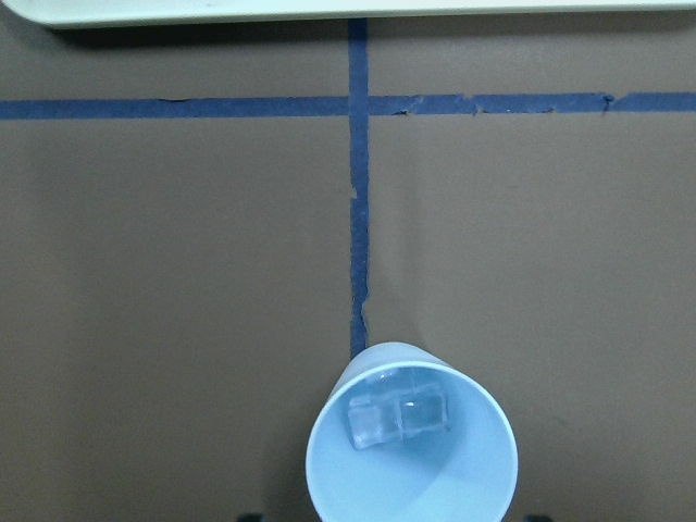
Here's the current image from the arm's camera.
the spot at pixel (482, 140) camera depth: 26 centimetres.
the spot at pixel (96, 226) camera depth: 26 centimetres.
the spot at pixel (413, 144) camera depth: 26 centimetres.
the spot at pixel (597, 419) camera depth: 26 centimetres.
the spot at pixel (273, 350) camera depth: 26 centimetres.
